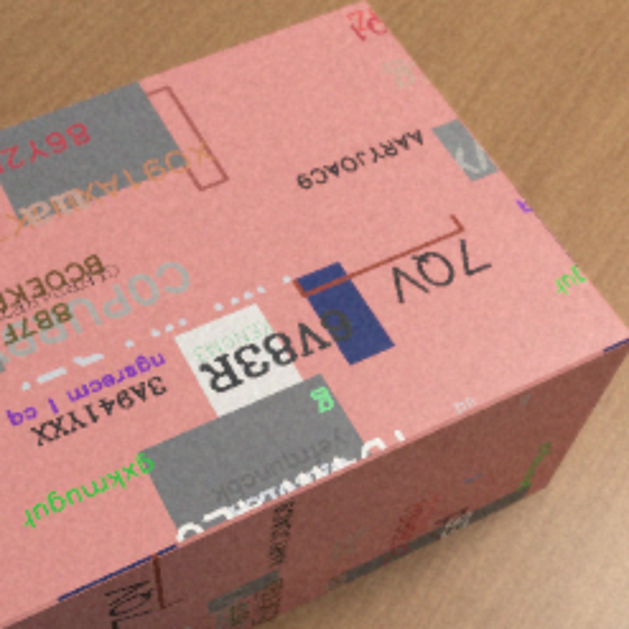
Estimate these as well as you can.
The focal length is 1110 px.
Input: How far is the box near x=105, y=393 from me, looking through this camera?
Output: Around 8.9 inches.
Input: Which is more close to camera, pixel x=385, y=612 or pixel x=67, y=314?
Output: Pixel x=67, y=314.
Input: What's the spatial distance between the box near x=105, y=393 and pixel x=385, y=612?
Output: Around 4.1 inches.
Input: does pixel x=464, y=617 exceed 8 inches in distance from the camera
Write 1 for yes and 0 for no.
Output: 1
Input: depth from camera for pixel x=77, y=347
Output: Around 9.1 inches.
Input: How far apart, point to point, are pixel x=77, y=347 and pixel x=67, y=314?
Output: Around 0.3 inches.
